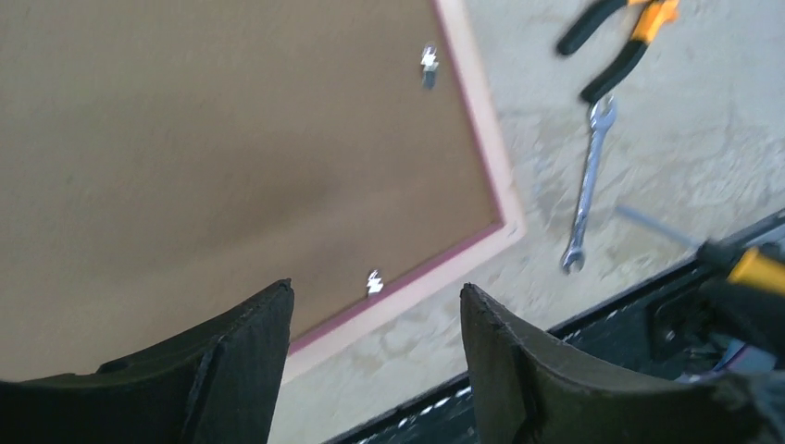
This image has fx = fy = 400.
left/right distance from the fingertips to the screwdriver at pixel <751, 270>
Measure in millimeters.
Right by 174 mm.

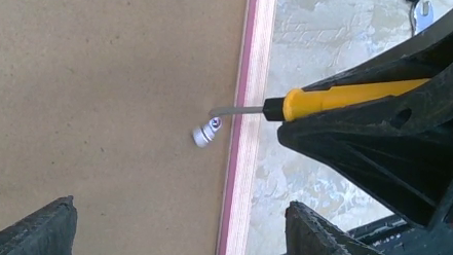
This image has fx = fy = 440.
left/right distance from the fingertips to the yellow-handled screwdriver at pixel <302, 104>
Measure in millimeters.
Right by 54 mm.

